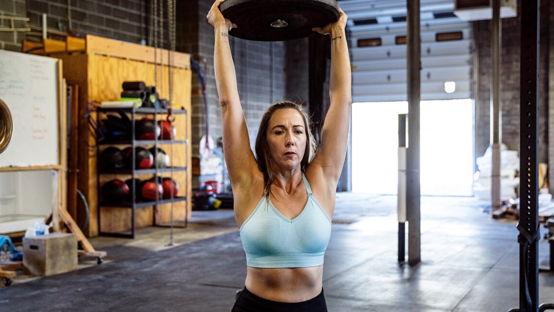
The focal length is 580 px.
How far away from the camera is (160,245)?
6620 mm

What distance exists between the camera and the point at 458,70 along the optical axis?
12534 mm

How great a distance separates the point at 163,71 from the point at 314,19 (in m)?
6.65

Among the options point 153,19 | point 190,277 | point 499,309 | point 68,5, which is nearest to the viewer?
point 499,309

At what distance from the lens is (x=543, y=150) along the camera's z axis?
11.5 metres

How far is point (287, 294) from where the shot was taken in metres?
1.74

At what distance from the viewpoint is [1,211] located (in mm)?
6972

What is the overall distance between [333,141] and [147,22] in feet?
29.5

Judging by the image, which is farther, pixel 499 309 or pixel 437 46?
pixel 437 46

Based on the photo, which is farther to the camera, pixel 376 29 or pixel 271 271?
pixel 376 29

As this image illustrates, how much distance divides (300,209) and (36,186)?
6.12 meters

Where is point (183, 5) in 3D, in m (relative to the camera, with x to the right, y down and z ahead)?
(-1.78, -2.86, 11.10)

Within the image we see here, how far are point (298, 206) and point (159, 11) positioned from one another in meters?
9.18

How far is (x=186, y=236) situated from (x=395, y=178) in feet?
29.5

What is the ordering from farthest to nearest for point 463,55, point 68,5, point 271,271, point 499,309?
point 463,55 → point 68,5 → point 499,309 → point 271,271

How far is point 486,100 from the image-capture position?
39.7ft

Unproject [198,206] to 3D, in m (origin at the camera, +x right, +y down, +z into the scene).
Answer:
(-1.36, 0.87, 10.12)

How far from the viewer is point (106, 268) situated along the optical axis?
18.0 ft

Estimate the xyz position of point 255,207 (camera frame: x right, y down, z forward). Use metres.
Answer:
(-0.06, 0.16, 1.78)

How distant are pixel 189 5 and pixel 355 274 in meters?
7.45

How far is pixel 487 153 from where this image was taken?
10781mm

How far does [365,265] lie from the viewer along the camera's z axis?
18.0ft

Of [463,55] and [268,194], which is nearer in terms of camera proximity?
[268,194]
